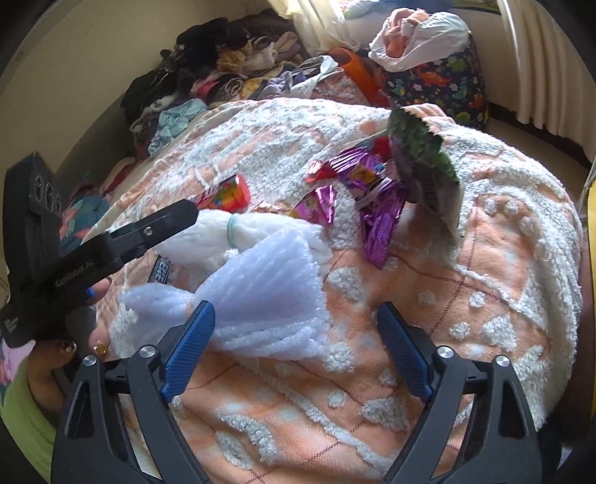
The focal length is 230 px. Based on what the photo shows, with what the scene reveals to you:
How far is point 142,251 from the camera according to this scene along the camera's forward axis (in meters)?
0.106

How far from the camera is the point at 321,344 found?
0.091m

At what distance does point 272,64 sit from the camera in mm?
1183

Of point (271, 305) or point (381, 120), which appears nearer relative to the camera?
point (271, 305)

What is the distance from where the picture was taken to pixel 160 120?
1.005m

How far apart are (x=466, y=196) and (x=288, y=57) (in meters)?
1.698

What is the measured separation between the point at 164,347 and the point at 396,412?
0.105m

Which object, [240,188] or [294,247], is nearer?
[294,247]

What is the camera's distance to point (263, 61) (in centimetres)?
115.4

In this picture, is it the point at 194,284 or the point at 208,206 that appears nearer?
the point at 194,284

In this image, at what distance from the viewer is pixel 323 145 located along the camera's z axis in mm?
212

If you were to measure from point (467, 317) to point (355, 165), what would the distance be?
10.8 cm

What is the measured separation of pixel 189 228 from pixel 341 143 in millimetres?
153

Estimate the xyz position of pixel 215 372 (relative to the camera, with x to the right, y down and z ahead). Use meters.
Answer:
(-0.050, 0.080, 0.120)

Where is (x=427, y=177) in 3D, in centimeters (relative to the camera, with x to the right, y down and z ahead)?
(5.7, -2.9, 8.4)

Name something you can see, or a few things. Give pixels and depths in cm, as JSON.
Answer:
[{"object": "white foam netting", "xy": [261, 231], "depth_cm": 13.2}]

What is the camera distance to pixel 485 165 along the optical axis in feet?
0.401

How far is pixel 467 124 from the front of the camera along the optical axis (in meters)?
0.677
